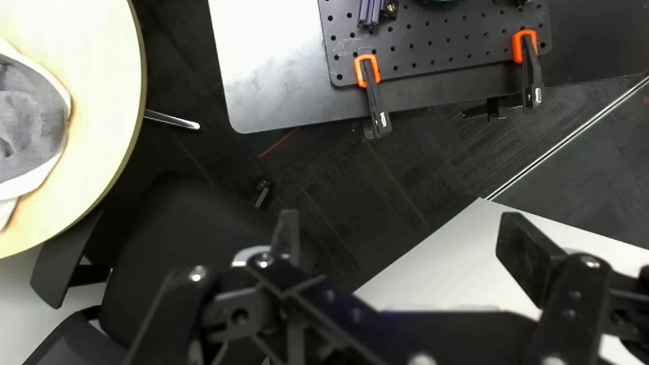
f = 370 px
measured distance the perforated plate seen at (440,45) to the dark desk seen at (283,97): 21.7 centimetres.
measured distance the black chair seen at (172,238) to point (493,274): 81.7 centimetres.
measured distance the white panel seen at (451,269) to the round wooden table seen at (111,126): 90.4 centimetres.
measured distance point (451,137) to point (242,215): 84.6 centimetres.
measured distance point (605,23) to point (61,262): 103.9 centimetres.
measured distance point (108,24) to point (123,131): 16.8 centimetres.
